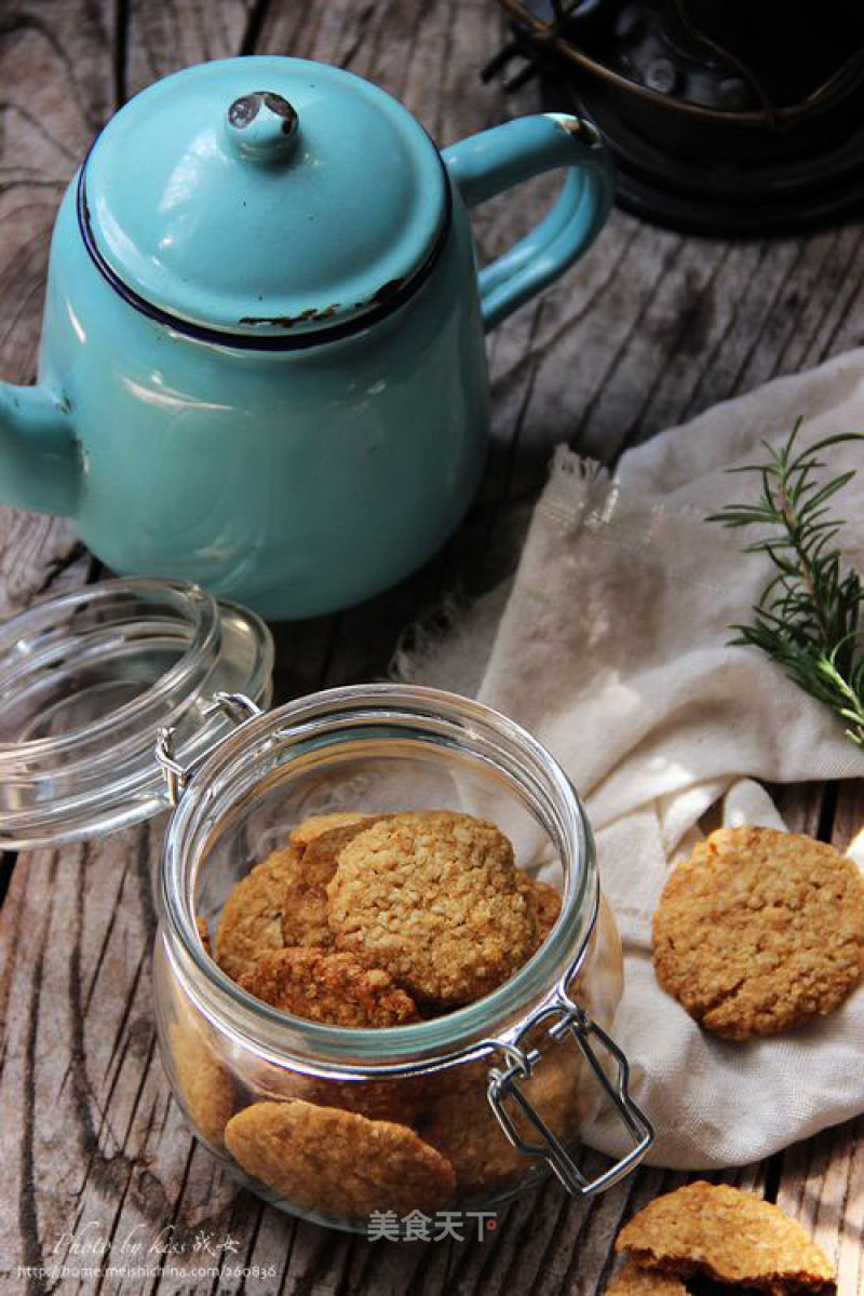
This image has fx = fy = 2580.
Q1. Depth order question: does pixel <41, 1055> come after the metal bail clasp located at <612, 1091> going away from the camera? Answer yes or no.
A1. Yes

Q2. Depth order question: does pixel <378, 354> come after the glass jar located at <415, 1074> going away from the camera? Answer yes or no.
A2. Yes

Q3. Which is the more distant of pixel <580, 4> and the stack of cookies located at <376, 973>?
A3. Pixel <580, 4>

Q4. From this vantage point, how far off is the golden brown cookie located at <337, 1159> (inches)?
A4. 25.0 inches

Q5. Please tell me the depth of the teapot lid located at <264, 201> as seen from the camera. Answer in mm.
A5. 697 millimetres

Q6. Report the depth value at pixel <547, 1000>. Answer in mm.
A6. 628 millimetres

